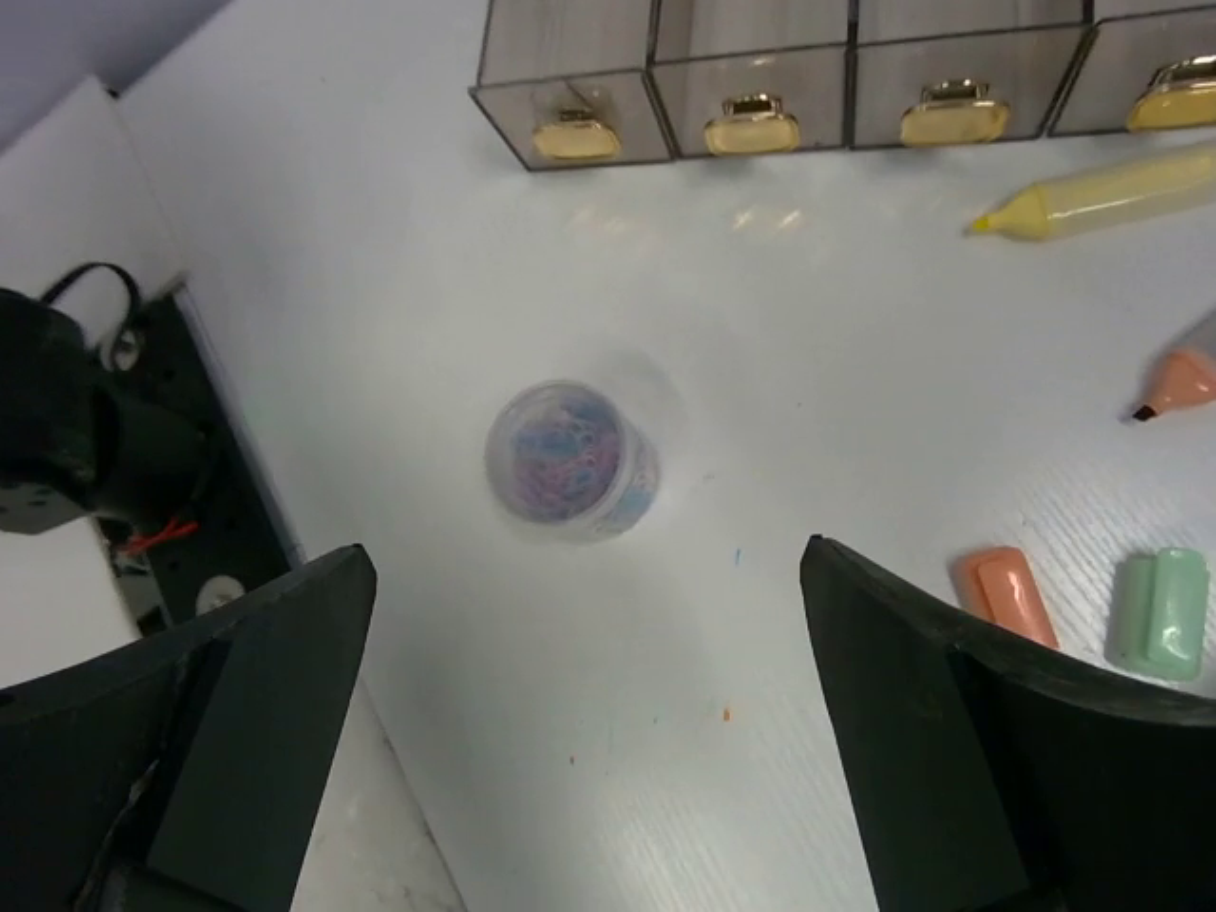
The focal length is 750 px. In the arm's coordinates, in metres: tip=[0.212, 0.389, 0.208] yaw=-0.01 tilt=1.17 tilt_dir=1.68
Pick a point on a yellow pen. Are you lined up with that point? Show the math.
Yellow pen: at (1167, 181)
Spot straight below the gripper: (718, 617)
Error right in the image ≈ 0.184 m
Error up in the image ≈ 0.156 m
Image right, in the arm's axes = (cos(yaw), sin(yaw)) = (cos(-0.01), sin(-0.01)) = (1.000, -0.010)
Image up, in the arm's axes = (-sin(yaw), cos(yaw)) = (0.010, 1.000)
Move = error right · image right + error up · image up = 0.184 · (1.000, -0.010) + 0.156 · (0.010, 1.000) = (0.186, 0.154) m
Goal = tip + move = (0.212, 0.389) + (0.186, 0.154) = (0.398, 0.543) m
Length of the move = √(0.186² + 0.154²) = 0.241 m
Lined up (within 0.02 m)? 0.241 ≥ 0.02, so no
